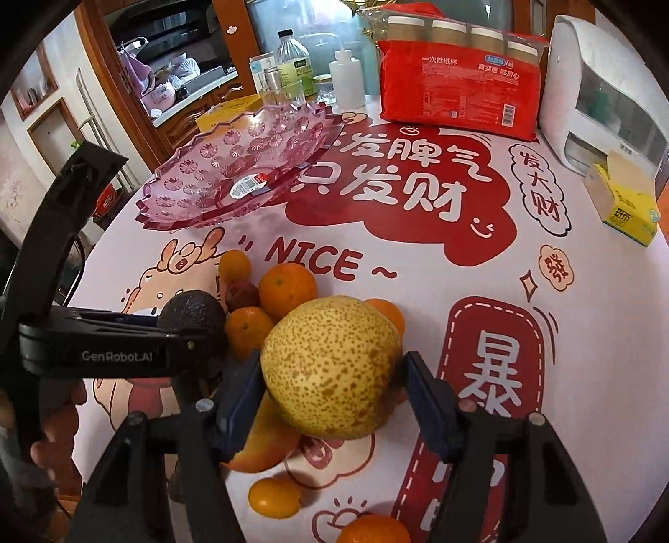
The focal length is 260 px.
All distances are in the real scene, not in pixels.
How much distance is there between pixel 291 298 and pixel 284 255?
7.4 cm

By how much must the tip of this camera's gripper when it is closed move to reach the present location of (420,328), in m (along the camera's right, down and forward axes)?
(0.064, -0.005, 0.057)

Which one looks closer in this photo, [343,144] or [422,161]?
[422,161]

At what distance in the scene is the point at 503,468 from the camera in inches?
4.66

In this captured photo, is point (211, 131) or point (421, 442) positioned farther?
point (211, 131)

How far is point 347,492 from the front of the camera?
5.23 inches

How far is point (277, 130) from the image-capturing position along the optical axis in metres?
0.330

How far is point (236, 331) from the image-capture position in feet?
0.560

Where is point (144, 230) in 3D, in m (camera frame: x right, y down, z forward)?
(-0.313, -0.093, 0.326)

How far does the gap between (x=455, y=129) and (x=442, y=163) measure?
0.432ft

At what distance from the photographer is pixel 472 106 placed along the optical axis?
28.7 cm

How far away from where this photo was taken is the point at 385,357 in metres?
0.091

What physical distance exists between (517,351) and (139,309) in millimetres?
392

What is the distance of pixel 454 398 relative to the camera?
7.7 centimetres

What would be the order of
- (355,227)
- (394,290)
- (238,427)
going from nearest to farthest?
(238,427), (394,290), (355,227)

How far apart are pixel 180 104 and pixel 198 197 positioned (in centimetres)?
126.2

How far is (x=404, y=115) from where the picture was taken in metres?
0.338

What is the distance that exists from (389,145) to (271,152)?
0.575ft

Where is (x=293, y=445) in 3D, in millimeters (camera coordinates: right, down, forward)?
(-24, 91, 126)

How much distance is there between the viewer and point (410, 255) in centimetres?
22.2

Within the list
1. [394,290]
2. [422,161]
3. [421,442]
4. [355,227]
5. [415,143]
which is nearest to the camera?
[421,442]

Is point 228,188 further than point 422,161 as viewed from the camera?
Yes

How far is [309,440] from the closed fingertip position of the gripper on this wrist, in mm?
78

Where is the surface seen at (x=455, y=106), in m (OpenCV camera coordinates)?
(0.190, -0.288, 0.297)

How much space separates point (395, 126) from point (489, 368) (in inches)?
15.10

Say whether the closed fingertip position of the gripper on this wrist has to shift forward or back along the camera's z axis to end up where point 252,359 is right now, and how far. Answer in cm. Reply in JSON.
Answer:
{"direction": "back", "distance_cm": 2.6}

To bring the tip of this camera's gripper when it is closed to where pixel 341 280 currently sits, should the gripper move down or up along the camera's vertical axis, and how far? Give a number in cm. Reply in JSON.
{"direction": "up", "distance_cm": 4.3}
